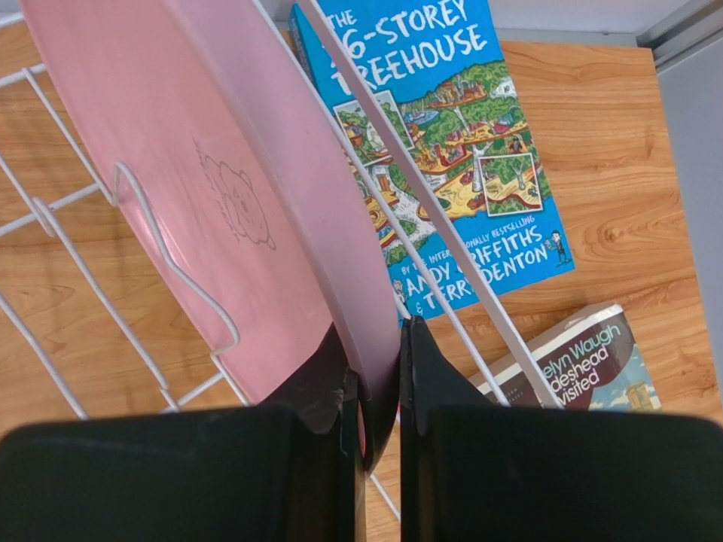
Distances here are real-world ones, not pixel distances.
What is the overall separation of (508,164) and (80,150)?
24.3 cm

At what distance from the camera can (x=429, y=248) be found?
28.7cm

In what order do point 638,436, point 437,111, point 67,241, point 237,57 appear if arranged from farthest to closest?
point 437,111 > point 67,241 > point 237,57 > point 638,436

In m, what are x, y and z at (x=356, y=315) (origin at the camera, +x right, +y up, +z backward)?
(-0.001, -0.009, -0.097)

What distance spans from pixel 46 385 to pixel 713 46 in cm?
52.3

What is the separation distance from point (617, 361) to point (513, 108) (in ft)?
0.598

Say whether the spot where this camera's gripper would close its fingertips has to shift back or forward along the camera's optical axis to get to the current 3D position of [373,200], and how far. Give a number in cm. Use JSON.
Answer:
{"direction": "forward", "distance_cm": 13.4}

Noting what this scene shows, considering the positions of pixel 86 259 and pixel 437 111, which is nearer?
pixel 86 259

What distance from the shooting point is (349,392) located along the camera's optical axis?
8.7cm

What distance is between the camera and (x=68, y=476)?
0.109 feet

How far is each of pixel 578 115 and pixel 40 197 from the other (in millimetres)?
356

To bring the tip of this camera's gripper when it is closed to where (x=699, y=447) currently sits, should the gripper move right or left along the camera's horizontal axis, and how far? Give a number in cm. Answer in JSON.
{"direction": "right", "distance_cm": 1.6}

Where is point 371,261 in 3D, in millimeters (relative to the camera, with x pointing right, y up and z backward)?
(2, 2, -101)

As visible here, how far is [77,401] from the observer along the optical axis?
0.800 feet

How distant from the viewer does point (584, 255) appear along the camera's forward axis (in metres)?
0.349

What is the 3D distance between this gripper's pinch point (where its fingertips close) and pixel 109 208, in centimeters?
18.2

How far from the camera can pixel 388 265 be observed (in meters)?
0.278

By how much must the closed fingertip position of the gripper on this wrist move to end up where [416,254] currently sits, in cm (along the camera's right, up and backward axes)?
(2.5, 2.6, -12.4)

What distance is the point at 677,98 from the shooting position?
416 mm

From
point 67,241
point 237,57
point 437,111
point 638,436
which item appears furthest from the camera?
point 437,111

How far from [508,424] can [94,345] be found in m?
0.260

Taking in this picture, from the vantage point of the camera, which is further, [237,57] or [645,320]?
[645,320]

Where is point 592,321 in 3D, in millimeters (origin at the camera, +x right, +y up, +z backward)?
(153, -34, -314)

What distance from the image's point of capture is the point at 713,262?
1.336 feet

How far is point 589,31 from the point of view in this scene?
1.263 ft

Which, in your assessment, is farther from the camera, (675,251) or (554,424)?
(675,251)

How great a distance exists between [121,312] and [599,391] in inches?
11.47
